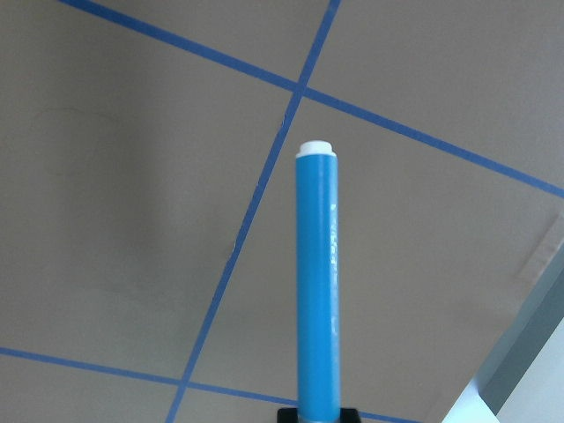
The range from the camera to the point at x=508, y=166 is 47.5 cm.
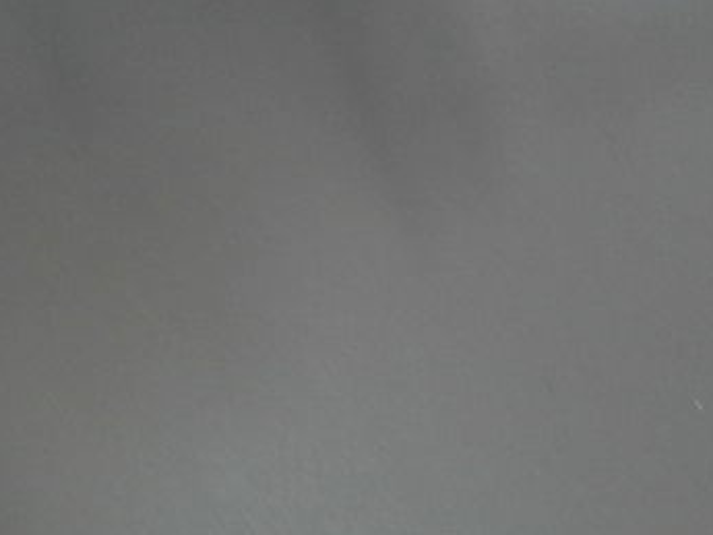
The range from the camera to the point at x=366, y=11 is 35.1 cm.
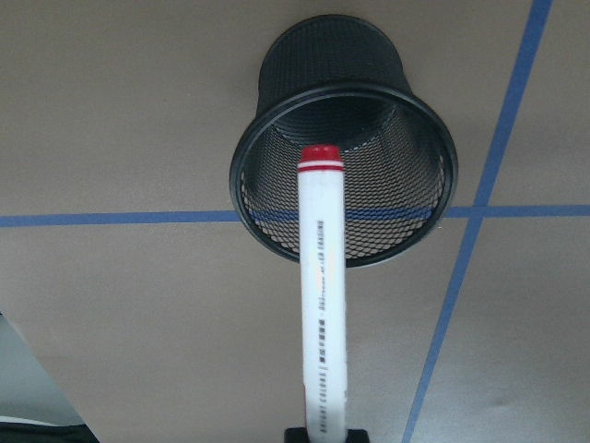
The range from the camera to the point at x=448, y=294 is 36.0 cm.
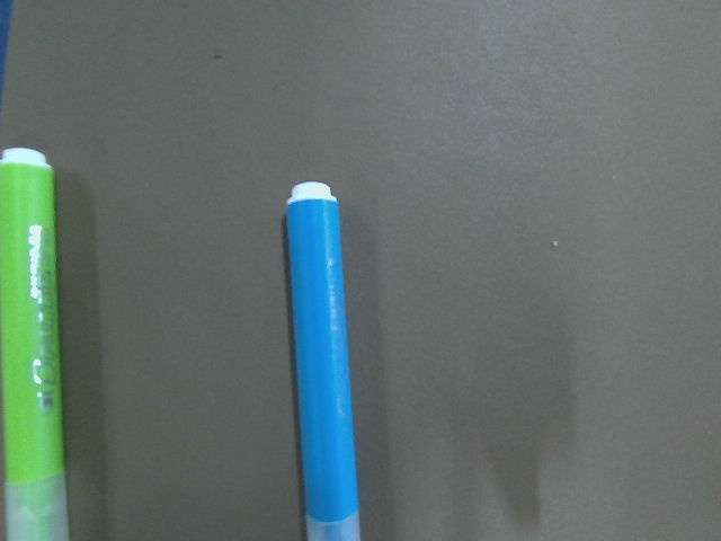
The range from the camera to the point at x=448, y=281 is 16.5 cm.
